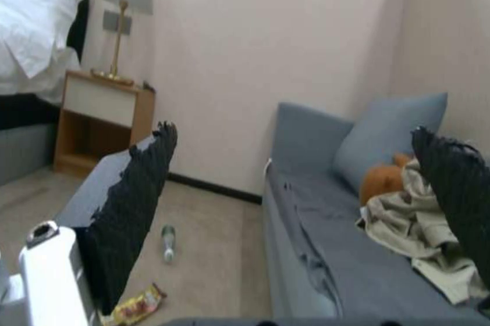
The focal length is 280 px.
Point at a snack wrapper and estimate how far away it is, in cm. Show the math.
Position in the image: (133, 306)
Opposite edges: (127, 300), (140, 320)
Apparent size = √((140 - 127)² + (320 - 300)²) = 24 px
True size ≈ 7.0 cm
Depth = focal length · true size / apparent size = 280 · 7.0 / 24 = 81.7 cm
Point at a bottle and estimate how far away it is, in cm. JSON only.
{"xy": [167, 242], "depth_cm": 117.0}
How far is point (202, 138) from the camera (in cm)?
198.5
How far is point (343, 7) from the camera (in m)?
2.014
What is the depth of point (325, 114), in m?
1.883
